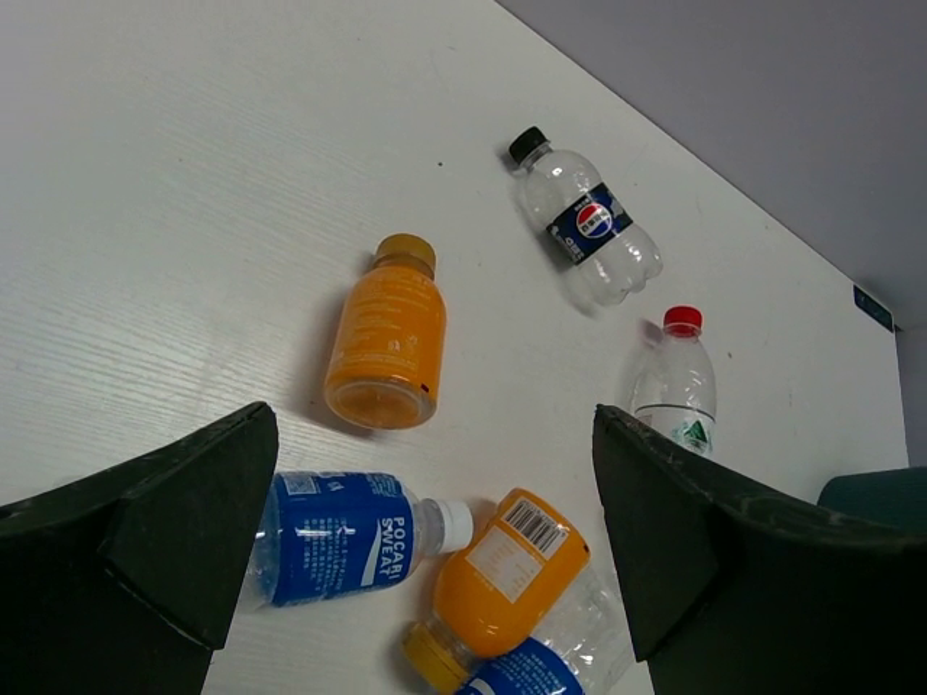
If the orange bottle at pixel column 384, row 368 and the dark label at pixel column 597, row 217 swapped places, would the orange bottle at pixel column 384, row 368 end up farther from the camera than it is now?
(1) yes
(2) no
1

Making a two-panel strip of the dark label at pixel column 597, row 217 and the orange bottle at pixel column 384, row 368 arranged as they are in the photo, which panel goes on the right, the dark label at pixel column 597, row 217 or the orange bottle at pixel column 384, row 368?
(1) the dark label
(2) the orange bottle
1

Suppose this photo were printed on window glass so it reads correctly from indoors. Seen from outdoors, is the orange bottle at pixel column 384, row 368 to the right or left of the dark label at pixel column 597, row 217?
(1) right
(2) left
1

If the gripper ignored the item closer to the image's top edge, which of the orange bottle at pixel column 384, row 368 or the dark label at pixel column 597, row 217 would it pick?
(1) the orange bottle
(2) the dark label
1

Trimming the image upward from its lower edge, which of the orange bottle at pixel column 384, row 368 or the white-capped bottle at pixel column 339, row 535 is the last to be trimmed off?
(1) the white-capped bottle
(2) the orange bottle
2

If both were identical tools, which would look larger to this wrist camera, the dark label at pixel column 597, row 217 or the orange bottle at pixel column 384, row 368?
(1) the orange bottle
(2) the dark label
1

